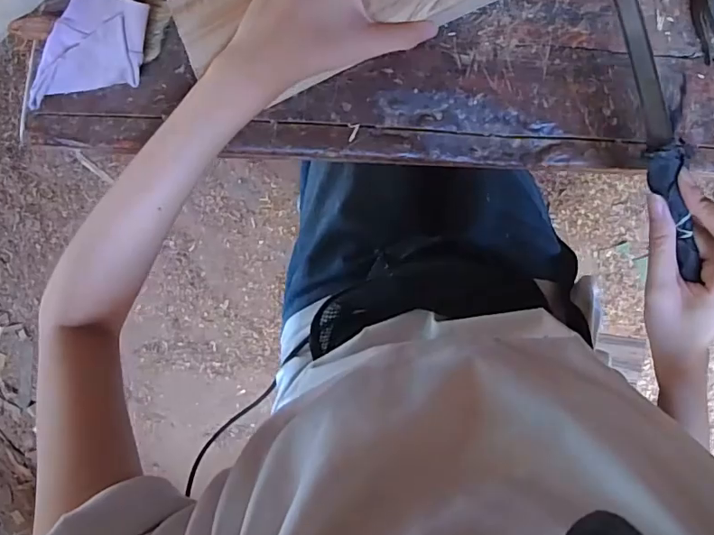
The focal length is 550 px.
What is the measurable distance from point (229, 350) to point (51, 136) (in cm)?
95.4

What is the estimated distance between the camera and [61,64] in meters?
0.37

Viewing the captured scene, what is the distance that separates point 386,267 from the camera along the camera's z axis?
1.684ft

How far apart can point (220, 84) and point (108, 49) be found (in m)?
0.13

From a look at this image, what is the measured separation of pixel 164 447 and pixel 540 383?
121.3 centimetres

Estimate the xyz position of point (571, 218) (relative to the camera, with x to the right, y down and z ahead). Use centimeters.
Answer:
(50.0, -10.3, 122.0)

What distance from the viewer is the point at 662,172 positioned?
28.6cm

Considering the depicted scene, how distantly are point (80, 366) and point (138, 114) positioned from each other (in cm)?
19.4

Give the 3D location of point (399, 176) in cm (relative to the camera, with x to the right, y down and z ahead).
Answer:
(5.2, -11.0, 66.2)

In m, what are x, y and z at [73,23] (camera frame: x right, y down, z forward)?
(-0.228, -0.181, 0.363)

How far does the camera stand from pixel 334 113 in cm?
38.2

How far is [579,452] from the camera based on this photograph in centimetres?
26.9

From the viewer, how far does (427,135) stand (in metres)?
0.38

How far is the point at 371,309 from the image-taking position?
515 millimetres

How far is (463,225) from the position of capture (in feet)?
2.05

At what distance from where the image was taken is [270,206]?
1295mm
